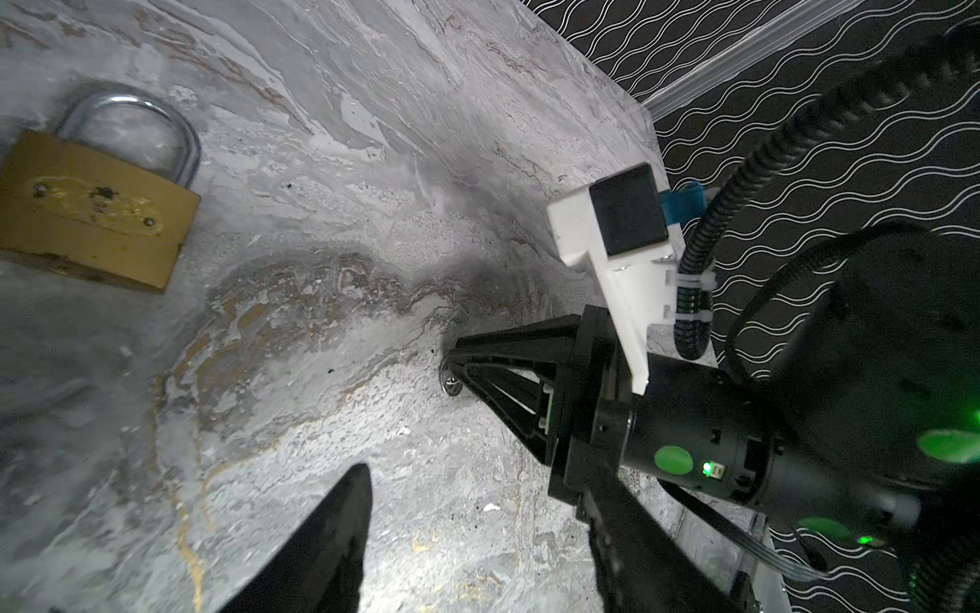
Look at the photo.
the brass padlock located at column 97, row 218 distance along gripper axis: 5.5 cm.
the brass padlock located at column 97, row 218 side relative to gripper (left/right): Left.
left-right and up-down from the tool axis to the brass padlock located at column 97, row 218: Left: 13.0 cm / up: 5.5 cm.
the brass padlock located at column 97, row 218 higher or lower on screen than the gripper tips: Higher.
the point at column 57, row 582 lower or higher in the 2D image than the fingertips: Lower.
